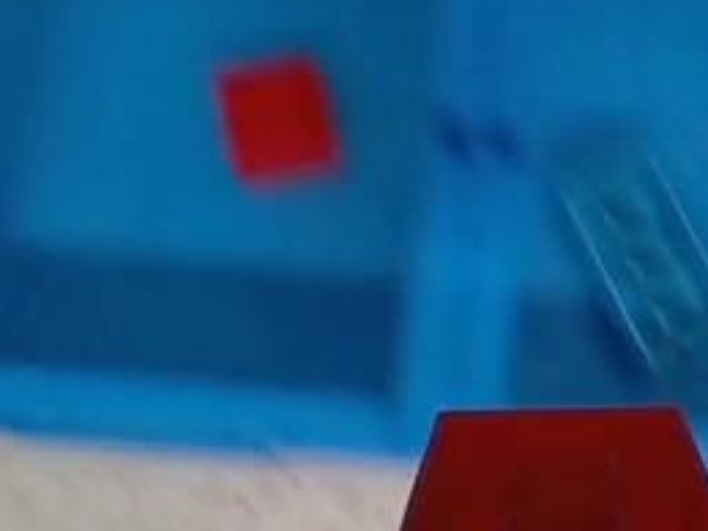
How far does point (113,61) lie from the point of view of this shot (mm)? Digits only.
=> 360
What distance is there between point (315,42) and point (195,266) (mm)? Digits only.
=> 83
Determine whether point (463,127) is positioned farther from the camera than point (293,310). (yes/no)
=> No.
